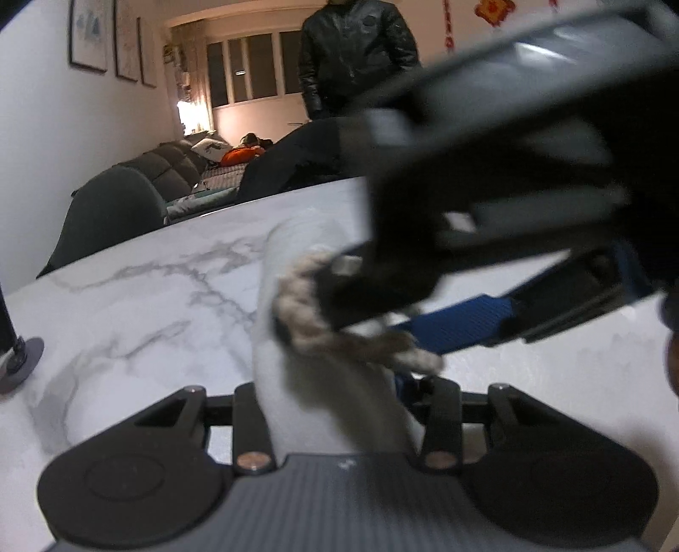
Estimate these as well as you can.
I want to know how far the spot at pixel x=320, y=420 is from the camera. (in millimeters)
79mm

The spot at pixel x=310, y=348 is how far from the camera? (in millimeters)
88mm

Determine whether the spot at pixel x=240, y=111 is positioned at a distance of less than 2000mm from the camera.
no

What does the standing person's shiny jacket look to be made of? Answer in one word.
Leather

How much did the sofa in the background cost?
Can't tell from the photo

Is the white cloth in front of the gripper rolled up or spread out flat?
Rolled up

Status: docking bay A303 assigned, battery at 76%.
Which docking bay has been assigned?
A303

